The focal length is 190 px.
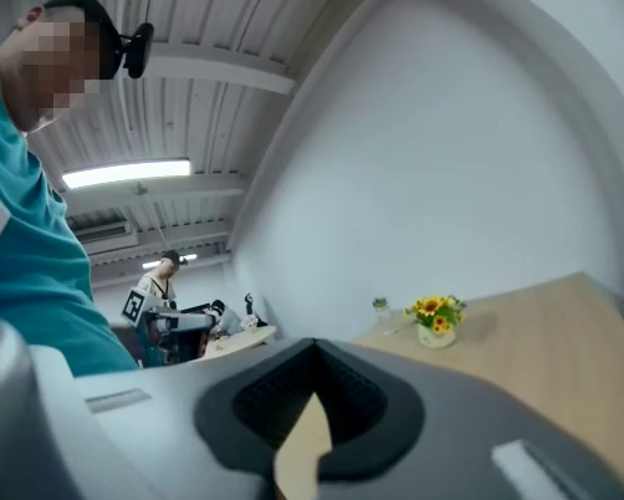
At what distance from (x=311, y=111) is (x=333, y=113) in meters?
0.294

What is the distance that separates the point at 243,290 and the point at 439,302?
14.410 ft

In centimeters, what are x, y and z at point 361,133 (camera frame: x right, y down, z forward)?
(31.1, -74.2, 105.6)

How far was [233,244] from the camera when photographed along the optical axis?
13.854 ft

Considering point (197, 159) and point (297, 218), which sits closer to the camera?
point (297, 218)

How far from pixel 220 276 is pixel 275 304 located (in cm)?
286.4

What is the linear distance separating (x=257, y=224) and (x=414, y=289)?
7.474 feet

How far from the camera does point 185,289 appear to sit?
13.947ft

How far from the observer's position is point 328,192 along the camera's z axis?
4.621ft

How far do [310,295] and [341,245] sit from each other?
752 millimetres

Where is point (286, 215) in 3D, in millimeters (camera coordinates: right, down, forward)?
(-275, -370, 1985)

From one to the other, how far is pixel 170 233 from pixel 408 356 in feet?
13.929

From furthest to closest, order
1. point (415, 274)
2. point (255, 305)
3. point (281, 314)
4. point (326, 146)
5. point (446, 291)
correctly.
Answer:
point (255, 305), point (281, 314), point (326, 146), point (415, 274), point (446, 291)

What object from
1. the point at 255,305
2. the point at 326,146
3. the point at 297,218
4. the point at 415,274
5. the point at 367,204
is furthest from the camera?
the point at 255,305

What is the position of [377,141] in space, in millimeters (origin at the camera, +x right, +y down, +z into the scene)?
(386, -647, 983)

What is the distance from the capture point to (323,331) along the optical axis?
6.052 ft

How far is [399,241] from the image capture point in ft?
3.337

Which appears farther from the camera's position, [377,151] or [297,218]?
[297,218]

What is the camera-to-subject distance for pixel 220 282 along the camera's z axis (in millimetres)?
4791

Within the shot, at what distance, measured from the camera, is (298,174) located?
1.667 metres

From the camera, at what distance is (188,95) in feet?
4.018

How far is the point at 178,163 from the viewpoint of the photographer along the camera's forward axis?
4.347 feet
